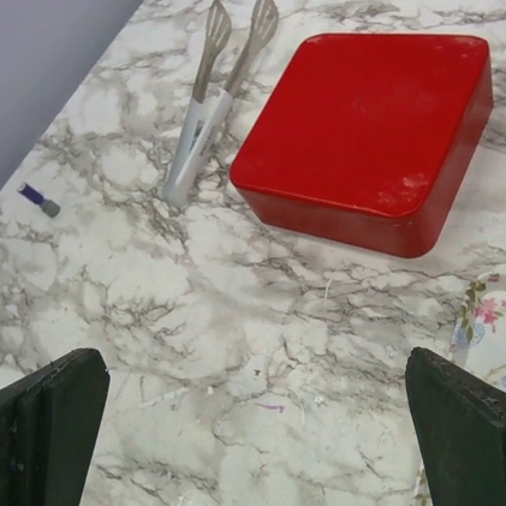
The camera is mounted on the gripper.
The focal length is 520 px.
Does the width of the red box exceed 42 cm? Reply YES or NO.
NO

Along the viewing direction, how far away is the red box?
41.9 cm

